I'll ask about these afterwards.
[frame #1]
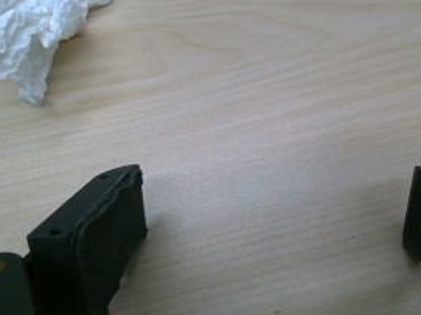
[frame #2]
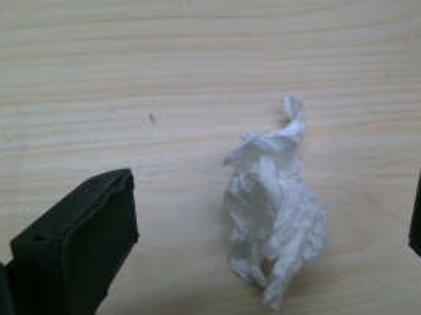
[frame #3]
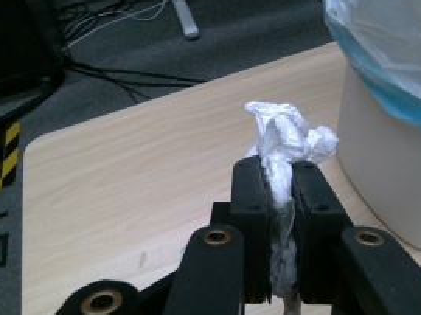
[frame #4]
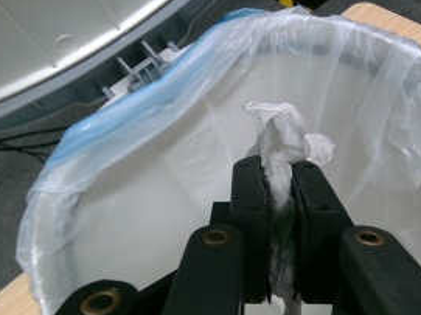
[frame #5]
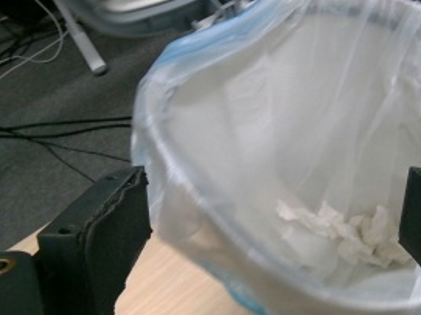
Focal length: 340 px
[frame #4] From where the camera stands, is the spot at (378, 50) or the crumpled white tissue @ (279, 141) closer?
The crumpled white tissue @ (279, 141), I think.
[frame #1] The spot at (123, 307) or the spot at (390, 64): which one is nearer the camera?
The spot at (123, 307) is closer to the camera.
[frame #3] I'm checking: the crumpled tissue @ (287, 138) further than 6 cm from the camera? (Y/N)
Y
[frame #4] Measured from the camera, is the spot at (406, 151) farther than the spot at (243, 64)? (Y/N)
N
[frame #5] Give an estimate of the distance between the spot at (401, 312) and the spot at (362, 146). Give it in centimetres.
18.9 cm or so.
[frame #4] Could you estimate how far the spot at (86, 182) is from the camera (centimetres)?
The camera is 15.9 cm from the spot at (86, 182).
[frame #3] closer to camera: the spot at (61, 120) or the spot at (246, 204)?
The spot at (246, 204) is closest.
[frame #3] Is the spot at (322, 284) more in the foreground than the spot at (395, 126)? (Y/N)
Y
